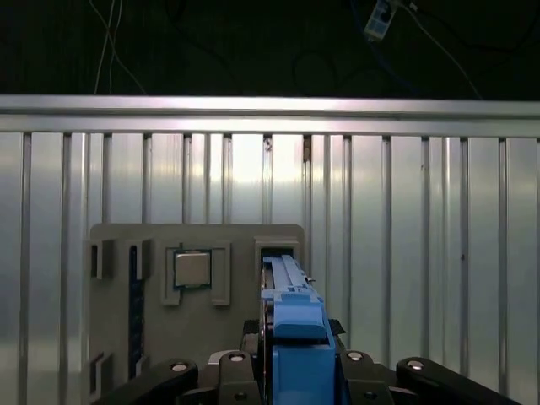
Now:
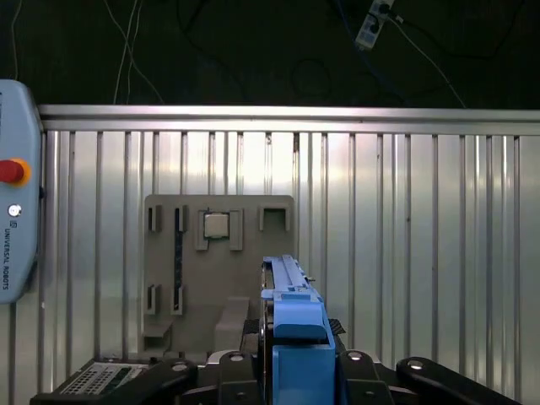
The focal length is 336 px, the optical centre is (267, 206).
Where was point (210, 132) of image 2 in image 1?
[185, 135]
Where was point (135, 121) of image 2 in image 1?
[78, 119]
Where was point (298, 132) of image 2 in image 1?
[309, 134]
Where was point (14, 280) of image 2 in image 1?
out of view
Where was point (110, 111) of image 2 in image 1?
[41, 104]
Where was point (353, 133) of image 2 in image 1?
[388, 136]
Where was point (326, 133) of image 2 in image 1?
[349, 136]
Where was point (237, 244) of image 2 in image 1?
[223, 296]
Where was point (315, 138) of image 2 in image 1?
[334, 143]
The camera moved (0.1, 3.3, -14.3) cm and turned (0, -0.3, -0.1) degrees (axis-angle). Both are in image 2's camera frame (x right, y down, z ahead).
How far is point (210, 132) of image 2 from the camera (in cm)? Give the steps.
Match in image 1: (185, 135)
Lens distortion: small
With the camera's turn undone = (185, 135) rotated by (0, 0.3, 0.1) degrees = (187, 135)
Parallax in x = 187 - 210 = -23 px
Pixels from centre = 187 - 267 = -80 px
Depth = (focal length × move right - pixels from centre × move ahead) / parallax = (336 × 0.1 - (-80) × (-14.3)) / (-23) = (33.6 - 1144) / (-23) = -1110.4 / (-23) = 48.3 cm
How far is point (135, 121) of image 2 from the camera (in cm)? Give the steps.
Match in image 1: (78, 119)
Lens distortion: small
With the camera's turn undone = (78, 119) rotated by (0, 0.3, 0.1) degrees = (80, 119)
Parallax in x = 80 - 135 = -55 px
Pixels from centre = 80 - 267 = -187 px
Depth = (focal length × move right - pixels from centre × move ahead) / parallax = (336 × 0.1 - (-187) × (-14.3)) / (-55) = (33.6 - 2674.1) / (-55) = -2640.5 / (-55) = 48.0 cm
